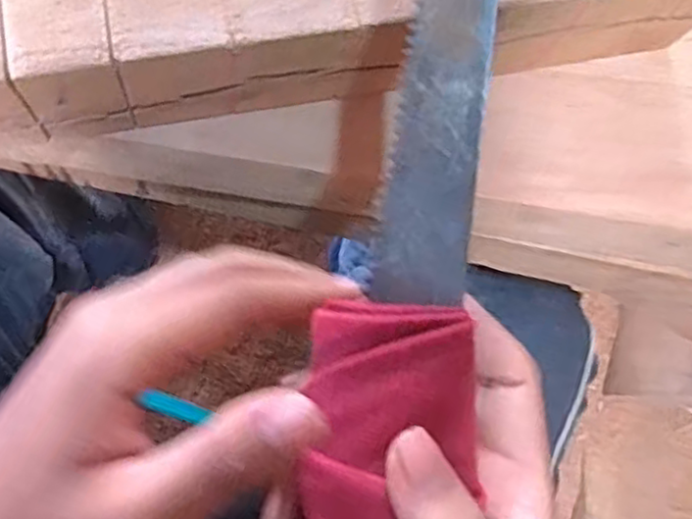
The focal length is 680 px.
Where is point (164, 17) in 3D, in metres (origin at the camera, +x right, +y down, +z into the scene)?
(-0.071, -0.095, 0.249)

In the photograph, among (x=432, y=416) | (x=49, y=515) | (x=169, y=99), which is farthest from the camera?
(x=169, y=99)

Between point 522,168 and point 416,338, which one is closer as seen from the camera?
point 416,338

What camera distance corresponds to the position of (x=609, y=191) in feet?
1.100

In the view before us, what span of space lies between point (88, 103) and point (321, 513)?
17.8 centimetres

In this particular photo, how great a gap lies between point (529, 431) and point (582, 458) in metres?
0.909

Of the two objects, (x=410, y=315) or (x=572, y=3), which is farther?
(x=572, y=3)

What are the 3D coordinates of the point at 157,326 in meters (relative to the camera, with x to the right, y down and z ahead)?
(-0.058, 0.020, 0.201)

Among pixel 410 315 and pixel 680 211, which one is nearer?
pixel 410 315

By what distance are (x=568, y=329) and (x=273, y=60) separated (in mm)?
317

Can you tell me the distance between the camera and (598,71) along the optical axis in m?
0.351

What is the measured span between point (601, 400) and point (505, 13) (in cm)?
89.7

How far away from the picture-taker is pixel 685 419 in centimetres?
113.8

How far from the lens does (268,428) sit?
0.180m

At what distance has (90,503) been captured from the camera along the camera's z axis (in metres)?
0.181

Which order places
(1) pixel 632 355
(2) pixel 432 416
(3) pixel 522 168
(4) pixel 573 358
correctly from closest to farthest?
(2) pixel 432 416 < (3) pixel 522 168 < (4) pixel 573 358 < (1) pixel 632 355

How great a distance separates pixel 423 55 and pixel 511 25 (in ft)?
0.323

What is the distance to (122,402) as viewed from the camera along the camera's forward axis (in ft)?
0.628

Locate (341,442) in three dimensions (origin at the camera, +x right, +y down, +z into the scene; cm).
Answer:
(-0.3, 5.2, 20.4)

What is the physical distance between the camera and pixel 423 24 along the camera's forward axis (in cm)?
20.4

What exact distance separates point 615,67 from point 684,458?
0.950m

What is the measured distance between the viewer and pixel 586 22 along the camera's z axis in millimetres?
299

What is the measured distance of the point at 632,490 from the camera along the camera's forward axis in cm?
110.2
